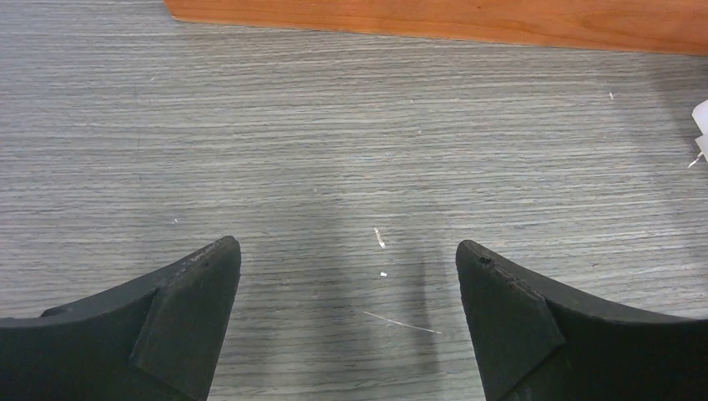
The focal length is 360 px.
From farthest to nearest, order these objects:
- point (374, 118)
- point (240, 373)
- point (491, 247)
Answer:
point (374, 118), point (491, 247), point (240, 373)

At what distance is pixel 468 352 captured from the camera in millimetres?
162

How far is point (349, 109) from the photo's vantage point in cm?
19.9

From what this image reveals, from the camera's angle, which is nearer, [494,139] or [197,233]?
[197,233]

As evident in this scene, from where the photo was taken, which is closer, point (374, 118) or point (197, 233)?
point (197, 233)

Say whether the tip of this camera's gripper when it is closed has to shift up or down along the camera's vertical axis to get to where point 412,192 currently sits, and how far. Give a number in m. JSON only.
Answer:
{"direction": "up", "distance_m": 0.023}

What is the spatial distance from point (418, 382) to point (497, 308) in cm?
7.0

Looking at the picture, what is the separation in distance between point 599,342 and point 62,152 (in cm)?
23.7

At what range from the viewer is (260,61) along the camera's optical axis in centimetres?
20.7

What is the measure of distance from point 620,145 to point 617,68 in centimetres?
5.2

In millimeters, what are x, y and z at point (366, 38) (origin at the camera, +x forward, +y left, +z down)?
(214, -7, -98)

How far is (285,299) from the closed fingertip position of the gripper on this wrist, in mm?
44

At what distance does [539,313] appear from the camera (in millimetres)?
83

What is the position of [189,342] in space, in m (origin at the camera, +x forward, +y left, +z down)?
(0.102, 0.046, 0.040)

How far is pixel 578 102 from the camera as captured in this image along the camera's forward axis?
205mm

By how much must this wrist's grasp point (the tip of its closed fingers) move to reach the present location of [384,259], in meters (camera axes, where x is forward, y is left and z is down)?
(0.025, -0.017, 0.009)

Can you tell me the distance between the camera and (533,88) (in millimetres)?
207

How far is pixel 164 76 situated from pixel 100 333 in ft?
0.581

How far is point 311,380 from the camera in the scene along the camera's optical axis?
15.7cm

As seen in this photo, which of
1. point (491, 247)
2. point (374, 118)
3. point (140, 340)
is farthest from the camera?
point (374, 118)

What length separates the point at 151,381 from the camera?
83mm

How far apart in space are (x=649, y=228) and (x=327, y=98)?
18.1 centimetres

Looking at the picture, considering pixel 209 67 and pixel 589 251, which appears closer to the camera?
pixel 589 251

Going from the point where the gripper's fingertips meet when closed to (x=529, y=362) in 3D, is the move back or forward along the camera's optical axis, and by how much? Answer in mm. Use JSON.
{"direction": "back", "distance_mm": 61}

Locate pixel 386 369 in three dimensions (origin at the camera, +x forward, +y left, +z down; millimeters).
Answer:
(159, -14, 74)

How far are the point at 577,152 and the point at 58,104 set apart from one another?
285 millimetres

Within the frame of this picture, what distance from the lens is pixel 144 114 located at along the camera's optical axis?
195 millimetres
